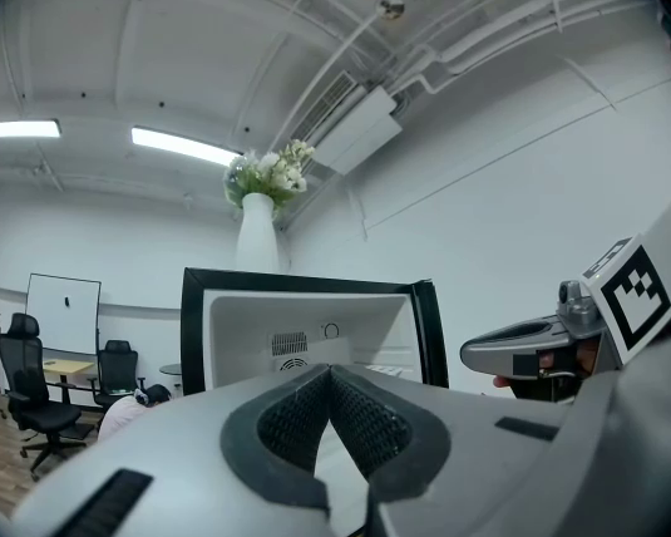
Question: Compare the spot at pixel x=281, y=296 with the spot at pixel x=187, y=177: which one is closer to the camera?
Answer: The spot at pixel x=281, y=296.

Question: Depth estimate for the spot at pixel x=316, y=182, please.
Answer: 8.9 feet.

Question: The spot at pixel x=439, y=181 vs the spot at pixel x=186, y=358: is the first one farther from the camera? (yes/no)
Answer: Yes.

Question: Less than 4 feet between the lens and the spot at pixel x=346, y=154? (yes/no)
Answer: No.

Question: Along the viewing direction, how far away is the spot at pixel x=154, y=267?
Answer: 6.6 feet.

